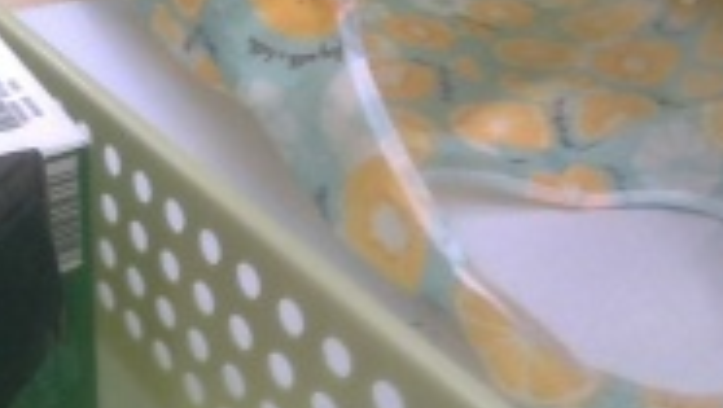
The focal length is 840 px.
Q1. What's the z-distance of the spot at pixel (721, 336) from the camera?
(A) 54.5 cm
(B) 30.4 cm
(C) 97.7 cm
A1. B

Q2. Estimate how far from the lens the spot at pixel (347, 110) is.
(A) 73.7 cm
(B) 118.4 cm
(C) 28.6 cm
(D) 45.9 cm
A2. C

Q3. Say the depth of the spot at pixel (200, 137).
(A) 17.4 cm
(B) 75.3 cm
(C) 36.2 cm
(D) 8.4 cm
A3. C

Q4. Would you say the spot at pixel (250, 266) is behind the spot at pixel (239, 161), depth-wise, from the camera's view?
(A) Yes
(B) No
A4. B

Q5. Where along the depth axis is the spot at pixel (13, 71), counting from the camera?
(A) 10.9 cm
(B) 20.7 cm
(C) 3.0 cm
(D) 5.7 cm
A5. B

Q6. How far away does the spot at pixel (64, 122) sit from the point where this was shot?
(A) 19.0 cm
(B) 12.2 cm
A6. A

